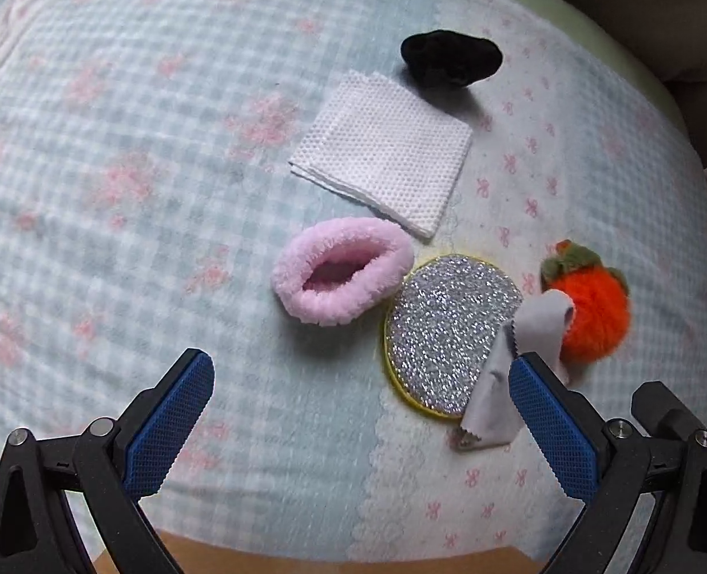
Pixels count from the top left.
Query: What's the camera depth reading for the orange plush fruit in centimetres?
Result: 19.7cm
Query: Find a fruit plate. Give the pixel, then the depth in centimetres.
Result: fruit plate not visible
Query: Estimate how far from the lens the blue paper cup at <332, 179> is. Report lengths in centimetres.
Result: not in frame
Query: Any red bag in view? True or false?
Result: false
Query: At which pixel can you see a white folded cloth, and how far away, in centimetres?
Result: <383, 152>, 22.9cm
